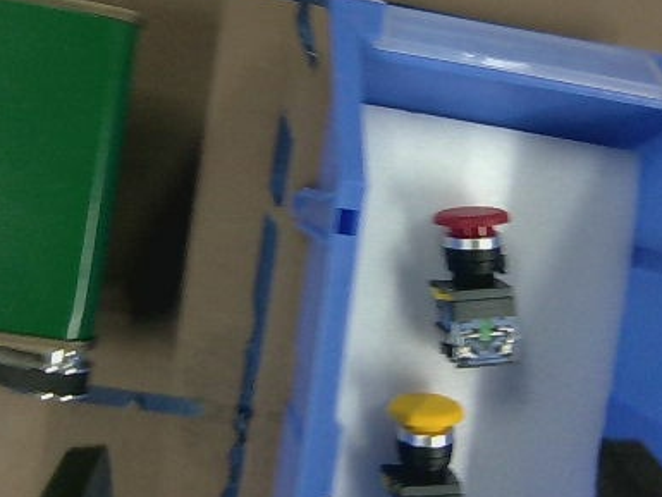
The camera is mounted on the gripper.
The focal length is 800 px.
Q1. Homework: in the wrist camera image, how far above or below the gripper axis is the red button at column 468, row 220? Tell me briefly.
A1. Approximately 0.8 cm up.

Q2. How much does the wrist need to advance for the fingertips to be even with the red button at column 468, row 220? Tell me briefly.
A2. Close to 24.0 cm.

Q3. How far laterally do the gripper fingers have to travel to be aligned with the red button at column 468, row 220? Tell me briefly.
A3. 7.6 cm to the right, more or less.

